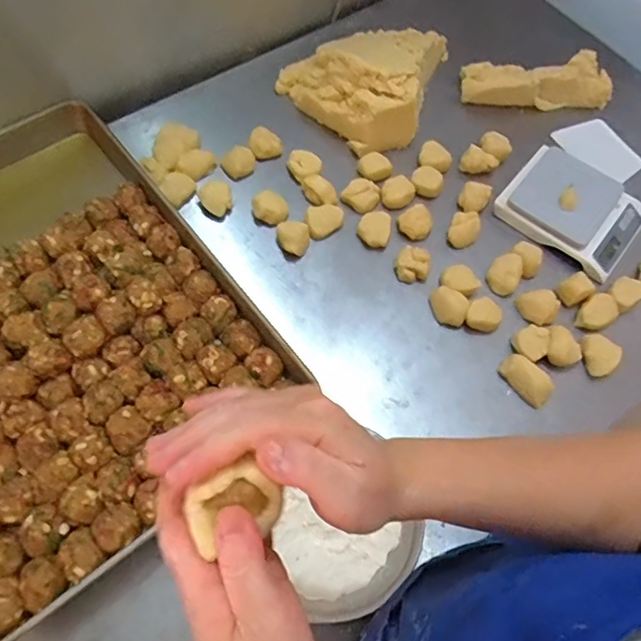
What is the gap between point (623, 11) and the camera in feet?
3.308

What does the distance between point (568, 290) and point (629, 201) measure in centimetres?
18.8

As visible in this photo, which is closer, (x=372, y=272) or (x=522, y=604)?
(x=522, y=604)

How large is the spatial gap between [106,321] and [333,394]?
280mm

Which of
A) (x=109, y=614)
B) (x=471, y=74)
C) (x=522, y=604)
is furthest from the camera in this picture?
(x=471, y=74)

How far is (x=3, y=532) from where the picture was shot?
0.532 metres

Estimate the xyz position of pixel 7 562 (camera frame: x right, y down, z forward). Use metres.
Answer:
(-0.299, 0.231, 0.510)

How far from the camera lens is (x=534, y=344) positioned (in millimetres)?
659

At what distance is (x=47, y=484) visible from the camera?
0.542 metres

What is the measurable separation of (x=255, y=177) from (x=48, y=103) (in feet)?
1.039

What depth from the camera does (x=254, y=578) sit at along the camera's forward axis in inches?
9.93

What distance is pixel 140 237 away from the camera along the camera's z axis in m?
0.697

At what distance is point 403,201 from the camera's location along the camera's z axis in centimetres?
76.2

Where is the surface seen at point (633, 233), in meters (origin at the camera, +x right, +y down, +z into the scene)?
(0.454, -0.127, 0.761)

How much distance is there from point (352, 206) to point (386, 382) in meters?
0.267

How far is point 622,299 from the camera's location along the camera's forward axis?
70.0 centimetres

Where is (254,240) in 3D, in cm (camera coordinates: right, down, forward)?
(-9.2, -11.3, 74.0)

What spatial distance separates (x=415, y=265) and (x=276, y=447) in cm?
49.7

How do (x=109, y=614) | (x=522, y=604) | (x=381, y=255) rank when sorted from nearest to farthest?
(x=522, y=604) < (x=109, y=614) < (x=381, y=255)

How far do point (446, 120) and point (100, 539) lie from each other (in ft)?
2.570

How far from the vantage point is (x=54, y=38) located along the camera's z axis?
710 millimetres

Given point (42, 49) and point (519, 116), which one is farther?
point (519, 116)

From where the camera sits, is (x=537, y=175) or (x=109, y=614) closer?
(x=109, y=614)
